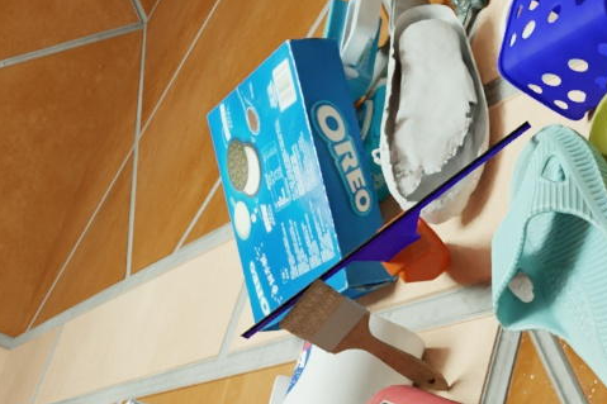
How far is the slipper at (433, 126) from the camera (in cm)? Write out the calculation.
Edge pixels: (450, 8), (425, 219)
Real size across the view ~ 18.8 cm
Size in the image = sqrt((450 - 425)**2 + (219 - 8)**2) = 212 px
Focal length ~ 1160 px
Distance = focal length * real size / size in the image = 1160 * 18.8 / 212 = 102.9 cm
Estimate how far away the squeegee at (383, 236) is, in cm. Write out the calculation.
Edge pixels: (242, 338), (530, 126)
Real size across the view ~ 27.3 cm
Size in the image = sqrt((530 - 242)**2 + (338 - 126)**2) = 358 px
Distance = focal length * real size / size in the image = 1160 * 27.3 / 358 = 88.5 cm
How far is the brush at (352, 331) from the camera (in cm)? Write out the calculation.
Edge pixels: (295, 297), (440, 390)
Real size across the view ~ 12.5 cm
Size in the image = sqrt((440 - 295)**2 + (390 - 297)**2) = 172 px
Distance = focal length * real size / size in the image = 1160 * 12.5 / 172 = 84.3 cm
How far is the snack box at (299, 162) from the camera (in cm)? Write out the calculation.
Edge pixels: (291, 40), (351, 298)
Real size across the view ~ 25.4 cm
Size in the image = sqrt((351 - 291)**2 + (298 - 40)**2) = 265 px
Distance = focal length * real size / size in the image = 1160 * 25.4 / 265 = 111.2 cm
